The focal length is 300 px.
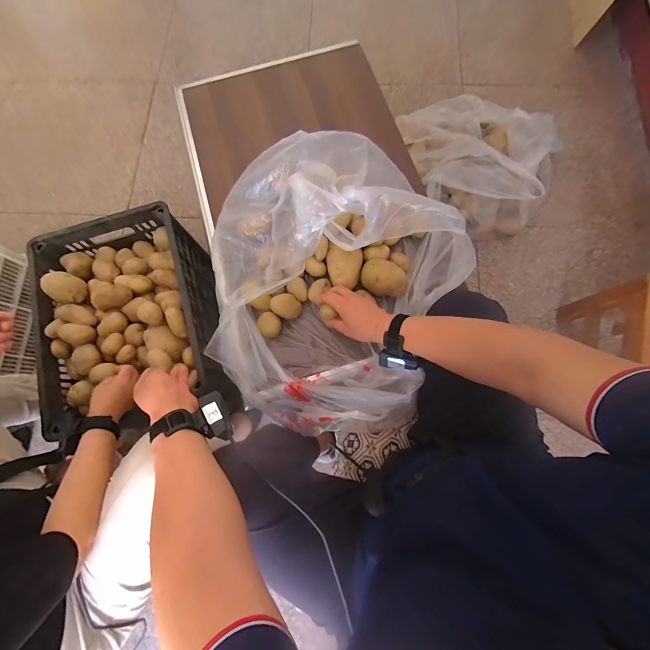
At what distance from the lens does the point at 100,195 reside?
1.164m

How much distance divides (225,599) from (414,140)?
3.918ft

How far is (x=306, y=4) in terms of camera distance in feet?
5.210

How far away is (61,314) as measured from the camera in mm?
697

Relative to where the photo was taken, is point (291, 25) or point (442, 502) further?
point (291, 25)

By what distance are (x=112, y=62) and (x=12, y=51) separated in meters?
0.590

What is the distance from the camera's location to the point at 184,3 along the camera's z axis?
1.565 m

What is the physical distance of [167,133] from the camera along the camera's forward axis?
1.210 meters

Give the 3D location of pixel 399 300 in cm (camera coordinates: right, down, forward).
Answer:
(16.2, -5.3, 66.1)

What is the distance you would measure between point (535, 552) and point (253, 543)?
0.356 metres

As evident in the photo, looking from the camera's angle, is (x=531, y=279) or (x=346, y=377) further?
(x=531, y=279)

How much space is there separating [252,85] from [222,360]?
835mm

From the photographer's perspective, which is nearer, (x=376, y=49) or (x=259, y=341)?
(x=259, y=341)

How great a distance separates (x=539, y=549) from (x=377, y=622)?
0.698 feet

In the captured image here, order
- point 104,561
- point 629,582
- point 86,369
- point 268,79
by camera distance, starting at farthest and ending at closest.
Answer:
point 268,79, point 86,369, point 104,561, point 629,582

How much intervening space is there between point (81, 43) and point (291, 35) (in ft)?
3.388

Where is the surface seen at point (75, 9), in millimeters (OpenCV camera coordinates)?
(-1322, -1676, 1615)

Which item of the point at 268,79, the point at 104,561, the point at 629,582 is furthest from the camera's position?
the point at 268,79

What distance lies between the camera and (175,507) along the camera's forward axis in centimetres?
33.0

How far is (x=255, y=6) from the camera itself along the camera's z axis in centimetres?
157.5

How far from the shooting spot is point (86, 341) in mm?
696

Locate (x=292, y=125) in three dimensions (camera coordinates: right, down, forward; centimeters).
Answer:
(-9.2, -56.4, 86.2)

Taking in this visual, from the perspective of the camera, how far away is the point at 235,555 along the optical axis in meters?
0.305
